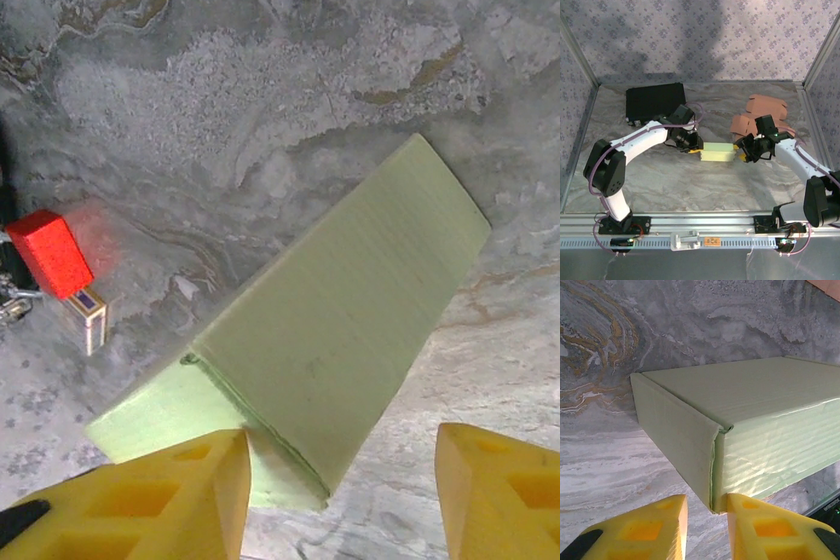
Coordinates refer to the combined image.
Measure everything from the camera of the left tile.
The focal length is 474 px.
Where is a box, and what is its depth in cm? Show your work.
Location: (336, 329)
Edges: (249, 280), (376, 421)
Apparent size = √((376 − 249)² + (421 − 280)²) = 190 px
Physical size ≈ 4.1 cm
Depth = focal length × physical size / apparent size = 474 × 4.1 / 190 = 10.2 cm
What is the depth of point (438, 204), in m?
0.139
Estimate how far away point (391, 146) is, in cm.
15.8
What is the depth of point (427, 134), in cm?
14.9
